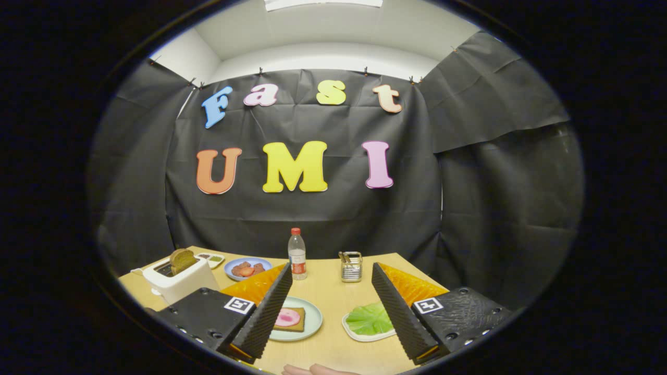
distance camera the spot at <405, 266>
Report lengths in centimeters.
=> 61.6 cm
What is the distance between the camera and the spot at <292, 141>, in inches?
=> 35.1 in
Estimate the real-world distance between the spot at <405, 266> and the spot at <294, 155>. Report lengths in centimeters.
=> 85.2 cm
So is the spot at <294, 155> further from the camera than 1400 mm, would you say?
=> no
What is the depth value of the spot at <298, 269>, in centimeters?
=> 52.5 cm
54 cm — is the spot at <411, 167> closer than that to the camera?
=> no
